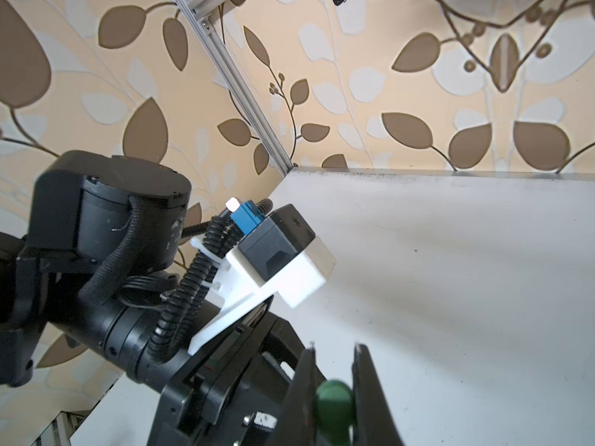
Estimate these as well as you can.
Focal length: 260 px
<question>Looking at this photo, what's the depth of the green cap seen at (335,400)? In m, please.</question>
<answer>0.074 metres.</answer>
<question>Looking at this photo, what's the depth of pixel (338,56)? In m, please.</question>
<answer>0.485 metres.</answer>
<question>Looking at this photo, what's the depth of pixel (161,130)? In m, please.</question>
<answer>0.628 metres.</answer>
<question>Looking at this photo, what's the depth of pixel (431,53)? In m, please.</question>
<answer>0.381 metres.</answer>
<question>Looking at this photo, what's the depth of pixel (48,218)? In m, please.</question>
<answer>0.155 metres.</answer>
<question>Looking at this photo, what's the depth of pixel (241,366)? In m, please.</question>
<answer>0.154 metres.</answer>
